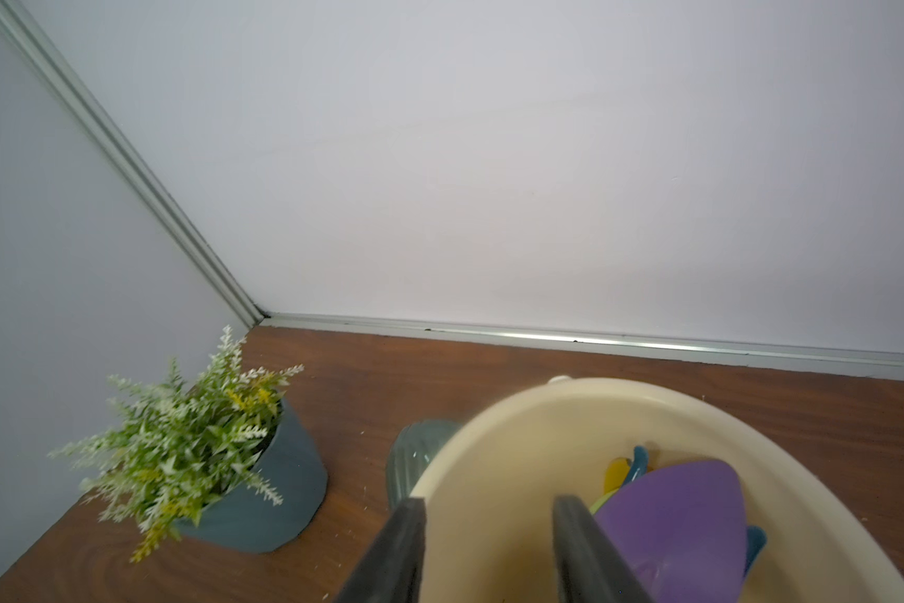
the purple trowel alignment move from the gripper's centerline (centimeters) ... 10 right, 9 down
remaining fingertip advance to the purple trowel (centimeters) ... 6
